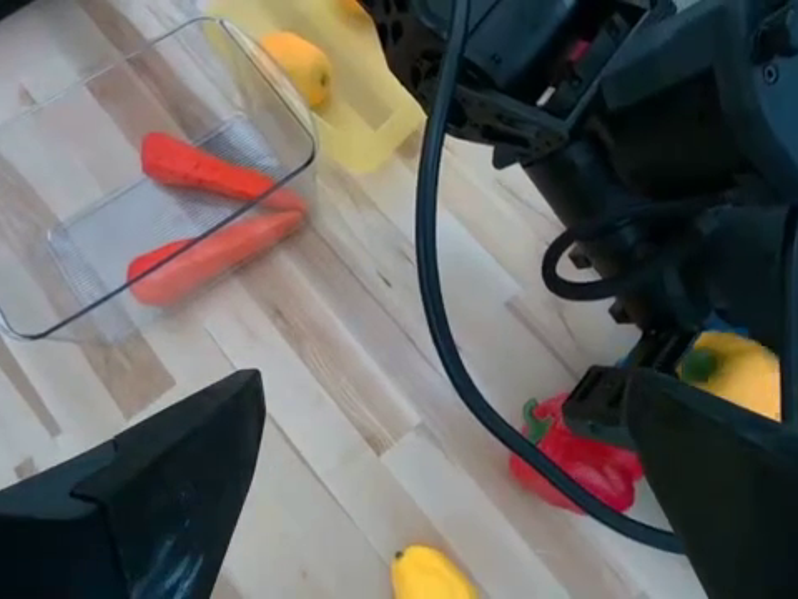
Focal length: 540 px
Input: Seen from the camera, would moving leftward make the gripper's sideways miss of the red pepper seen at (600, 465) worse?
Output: yes
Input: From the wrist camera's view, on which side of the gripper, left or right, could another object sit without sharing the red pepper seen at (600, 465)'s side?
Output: left
